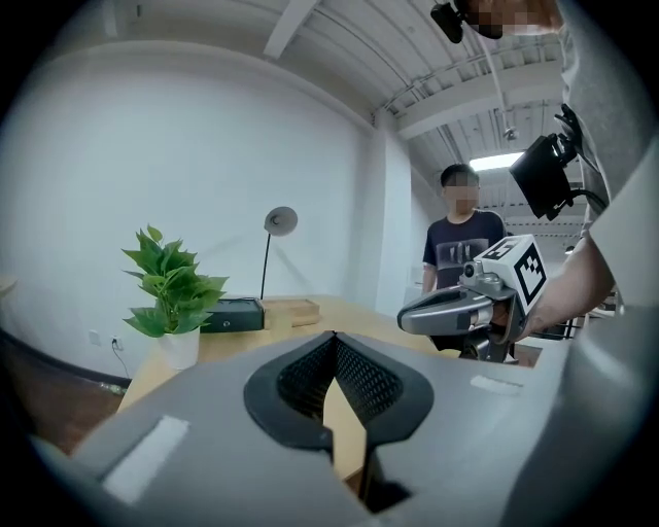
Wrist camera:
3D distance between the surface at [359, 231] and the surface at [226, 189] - 3.7 feet
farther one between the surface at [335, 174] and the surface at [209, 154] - the surface at [335, 174]
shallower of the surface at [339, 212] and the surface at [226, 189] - the surface at [226, 189]
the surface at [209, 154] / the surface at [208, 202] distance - 1.0 feet
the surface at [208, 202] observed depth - 2.4 feet
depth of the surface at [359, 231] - 4.8 feet
